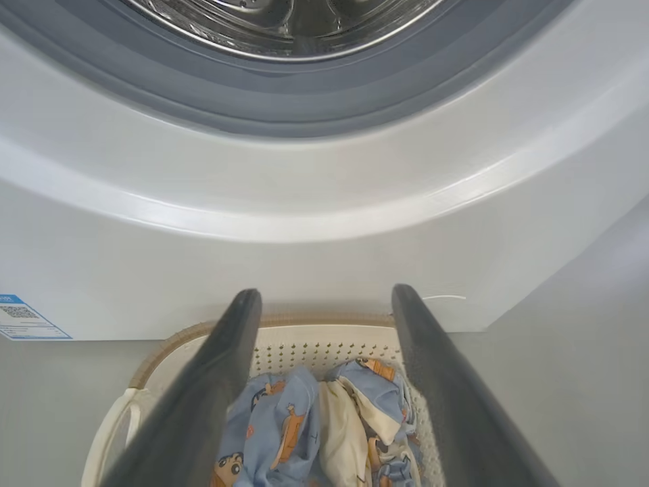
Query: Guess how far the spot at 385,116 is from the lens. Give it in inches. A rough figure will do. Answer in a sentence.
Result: Seen from the camera, the spot at 385,116 lies at a depth of 7 inches.
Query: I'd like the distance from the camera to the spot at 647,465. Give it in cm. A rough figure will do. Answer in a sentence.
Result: The camera is separated from the spot at 647,465 by 37 centimeters.
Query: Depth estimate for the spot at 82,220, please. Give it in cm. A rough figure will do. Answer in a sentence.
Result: The camera is separated from the spot at 82,220 by 21 centimeters.
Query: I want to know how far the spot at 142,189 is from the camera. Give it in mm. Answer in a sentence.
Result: The camera sees the spot at 142,189 at a depth of 212 millimeters.
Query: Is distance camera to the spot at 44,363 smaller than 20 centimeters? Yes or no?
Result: no
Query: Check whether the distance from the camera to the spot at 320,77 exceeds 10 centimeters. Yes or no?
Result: yes
